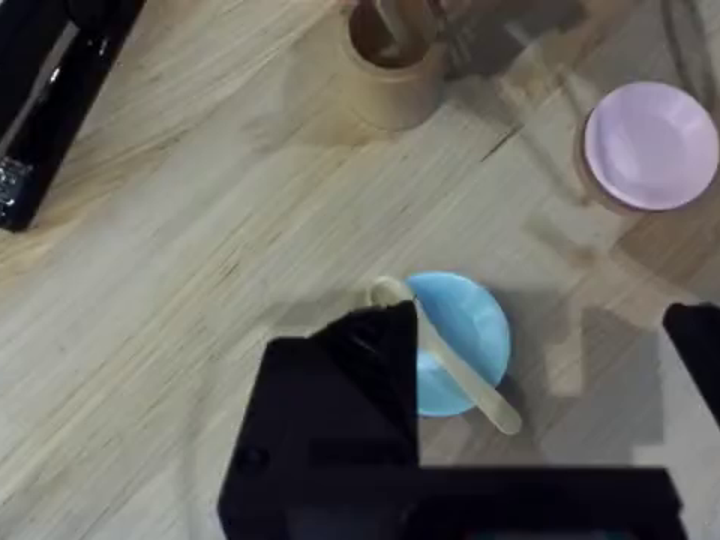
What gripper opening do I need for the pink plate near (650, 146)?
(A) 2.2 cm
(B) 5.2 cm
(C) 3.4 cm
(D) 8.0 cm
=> D
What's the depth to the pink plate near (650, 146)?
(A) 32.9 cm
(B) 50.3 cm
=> A
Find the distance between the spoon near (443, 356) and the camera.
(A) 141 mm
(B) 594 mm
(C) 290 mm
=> C
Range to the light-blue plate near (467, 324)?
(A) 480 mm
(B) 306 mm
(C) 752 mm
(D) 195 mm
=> B
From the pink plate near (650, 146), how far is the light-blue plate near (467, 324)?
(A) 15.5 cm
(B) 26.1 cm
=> A
